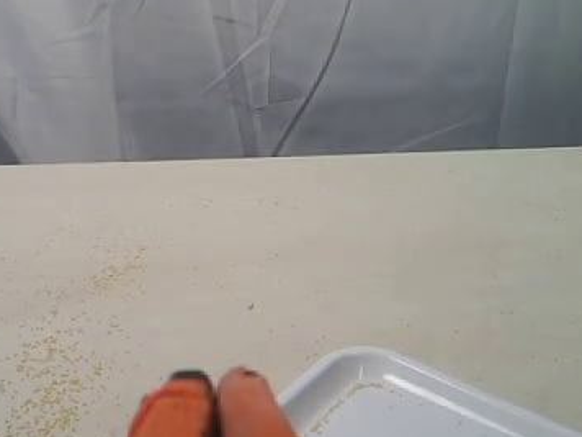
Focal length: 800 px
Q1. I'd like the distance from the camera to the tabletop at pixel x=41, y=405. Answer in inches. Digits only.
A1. 15.9

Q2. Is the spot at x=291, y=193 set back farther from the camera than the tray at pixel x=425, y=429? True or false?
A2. True.

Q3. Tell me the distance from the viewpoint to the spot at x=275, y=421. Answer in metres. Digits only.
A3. 0.099

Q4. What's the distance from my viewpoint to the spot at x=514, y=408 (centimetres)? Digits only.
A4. 40.8

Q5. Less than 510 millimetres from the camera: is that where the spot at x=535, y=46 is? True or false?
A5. False.

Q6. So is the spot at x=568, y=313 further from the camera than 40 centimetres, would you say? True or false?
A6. True.

